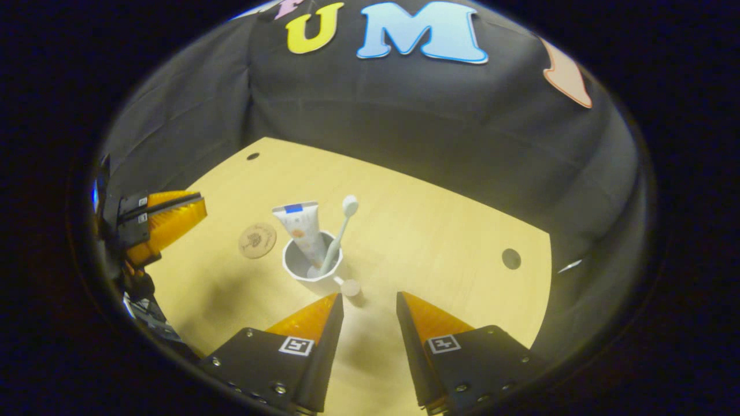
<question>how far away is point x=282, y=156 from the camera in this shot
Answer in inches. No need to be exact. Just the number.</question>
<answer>21</answer>
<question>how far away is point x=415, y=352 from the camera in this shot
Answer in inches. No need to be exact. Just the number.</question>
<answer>3</answer>
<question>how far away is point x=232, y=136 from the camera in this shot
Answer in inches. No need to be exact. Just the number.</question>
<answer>29</answer>
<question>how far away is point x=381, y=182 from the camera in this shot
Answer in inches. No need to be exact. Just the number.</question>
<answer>17</answer>
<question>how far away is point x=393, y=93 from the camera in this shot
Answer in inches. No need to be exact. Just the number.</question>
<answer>14</answer>
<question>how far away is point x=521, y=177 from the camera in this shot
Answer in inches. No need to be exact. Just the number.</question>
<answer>13</answer>
